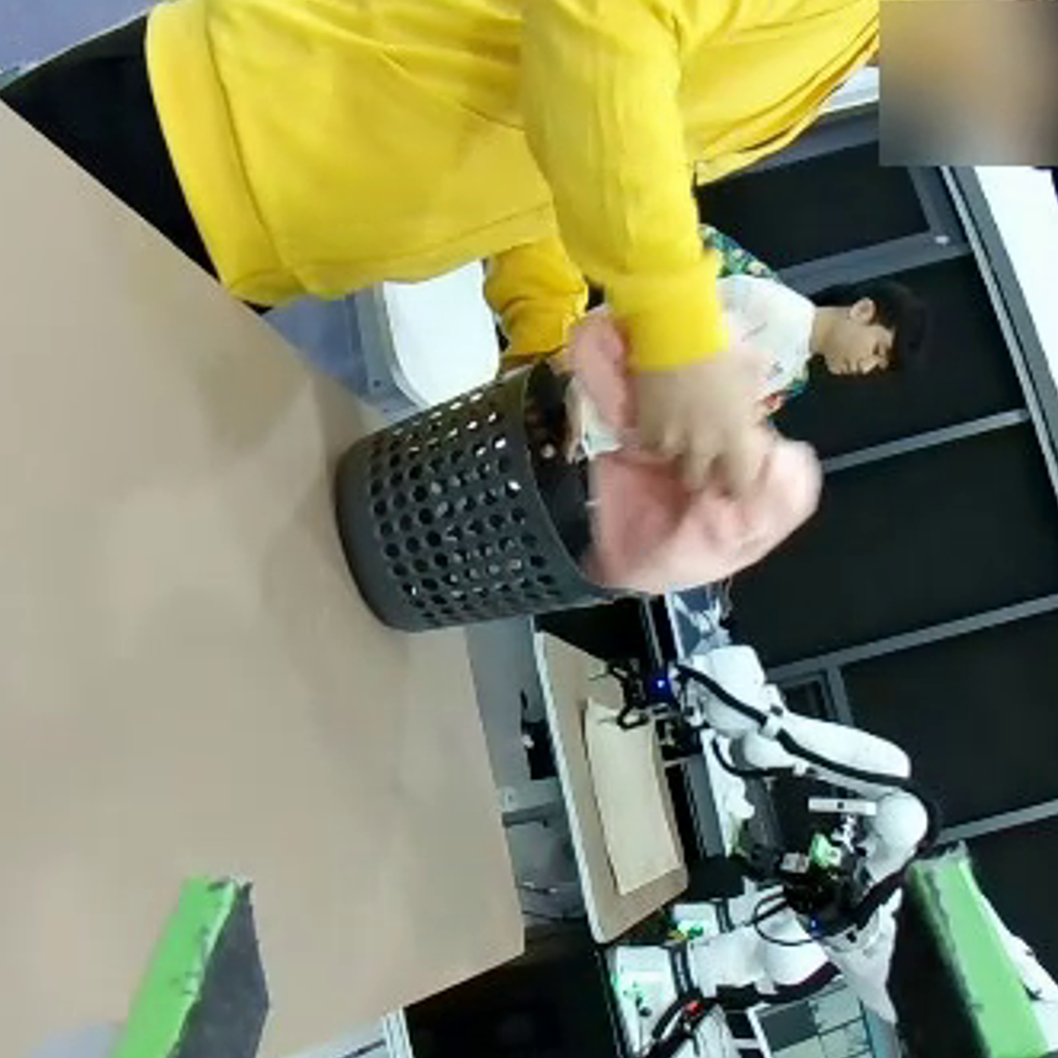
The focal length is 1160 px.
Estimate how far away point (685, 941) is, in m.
2.401
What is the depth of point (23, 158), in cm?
63.4
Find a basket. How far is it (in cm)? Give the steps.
Pixel: (465, 500)
Edges: (439, 406), (490, 618)
Apparent span = sqrt((490 - 439)^2 + (618 - 406)^2) = 218 px
Physical span: about 19.6 cm
Distance from the camera = focal length * physical span / apparent span = 1160 * 19.6 / 218 = 104.3 cm
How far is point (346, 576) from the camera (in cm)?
100.6
